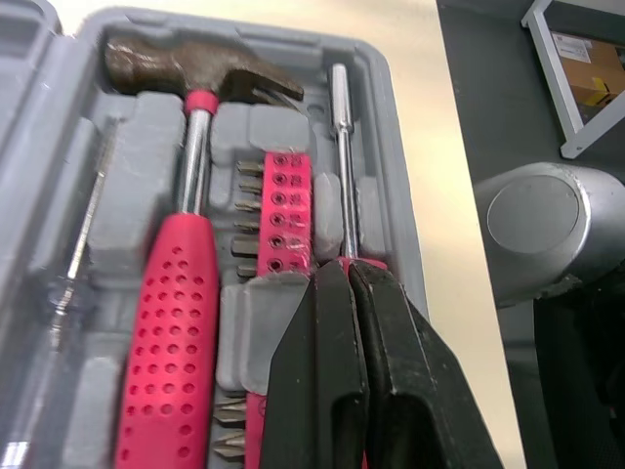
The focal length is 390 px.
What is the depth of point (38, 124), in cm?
11.4
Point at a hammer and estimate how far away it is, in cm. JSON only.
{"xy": [170, 370], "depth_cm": 9.3}
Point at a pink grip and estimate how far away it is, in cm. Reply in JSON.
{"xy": [168, 390], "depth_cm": 9.1}
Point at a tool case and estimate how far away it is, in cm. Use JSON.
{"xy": [62, 105], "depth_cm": 11.9}
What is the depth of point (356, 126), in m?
0.151
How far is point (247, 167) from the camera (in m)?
0.128
